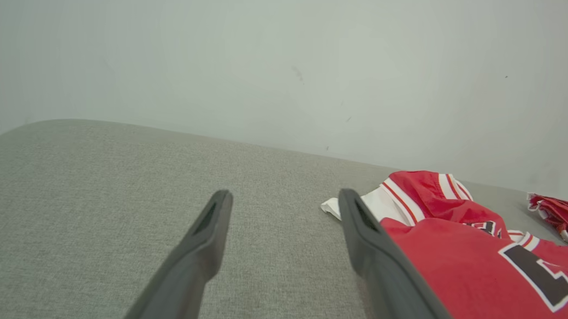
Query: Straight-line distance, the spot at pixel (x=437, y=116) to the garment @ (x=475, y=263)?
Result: 651 mm
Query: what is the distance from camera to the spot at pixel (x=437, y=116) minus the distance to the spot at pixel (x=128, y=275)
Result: 552 mm
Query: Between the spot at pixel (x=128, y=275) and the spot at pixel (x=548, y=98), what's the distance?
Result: 1052 mm
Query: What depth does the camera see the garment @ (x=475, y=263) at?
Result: 176 mm
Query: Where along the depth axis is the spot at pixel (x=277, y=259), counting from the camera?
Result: 218 mm
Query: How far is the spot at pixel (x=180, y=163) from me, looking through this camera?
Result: 313 mm
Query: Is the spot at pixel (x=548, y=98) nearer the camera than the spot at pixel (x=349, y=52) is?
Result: Nope
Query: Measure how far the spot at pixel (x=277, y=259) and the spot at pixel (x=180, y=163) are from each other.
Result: 168 mm
